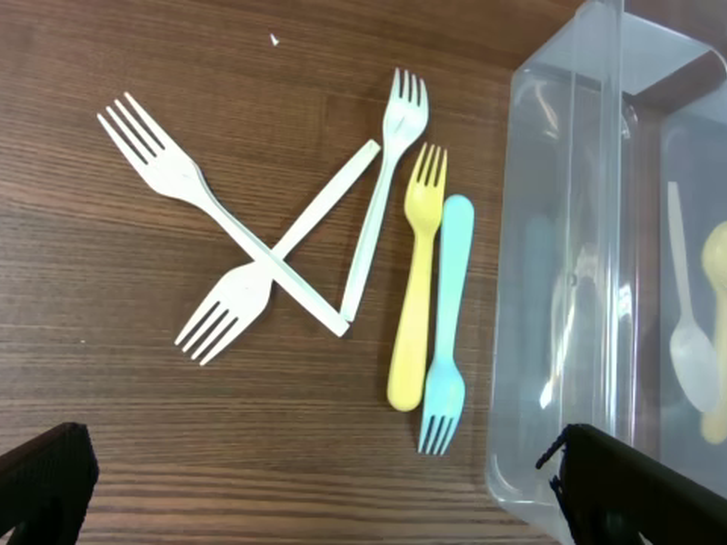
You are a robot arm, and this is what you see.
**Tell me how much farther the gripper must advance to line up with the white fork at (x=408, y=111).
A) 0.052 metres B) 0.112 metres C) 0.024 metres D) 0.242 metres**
D) 0.242 metres

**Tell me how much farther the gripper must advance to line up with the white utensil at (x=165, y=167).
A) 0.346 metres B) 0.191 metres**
B) 0.191 metres

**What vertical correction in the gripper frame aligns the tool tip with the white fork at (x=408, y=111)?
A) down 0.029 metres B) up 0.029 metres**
B) up 0.029 metres

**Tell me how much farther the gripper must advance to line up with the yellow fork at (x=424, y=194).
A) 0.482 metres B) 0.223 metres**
B) 0.223 metres

